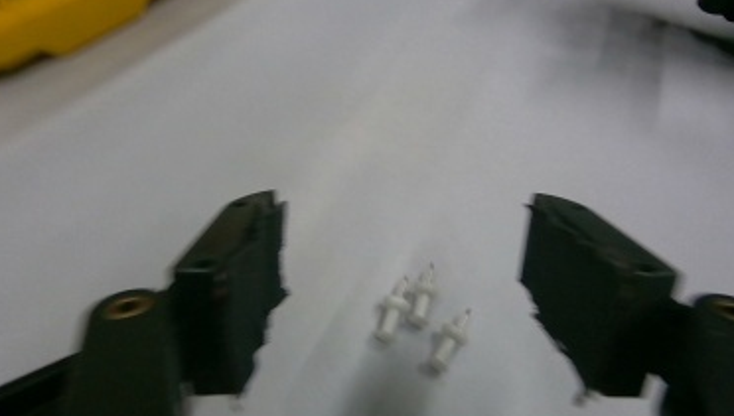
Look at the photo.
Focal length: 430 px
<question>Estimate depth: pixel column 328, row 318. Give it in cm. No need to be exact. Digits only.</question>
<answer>14</answer>
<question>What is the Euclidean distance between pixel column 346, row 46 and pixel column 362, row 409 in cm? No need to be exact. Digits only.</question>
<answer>19</answer>
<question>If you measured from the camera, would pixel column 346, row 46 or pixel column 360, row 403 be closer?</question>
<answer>pixel column 360, row 403</answer>
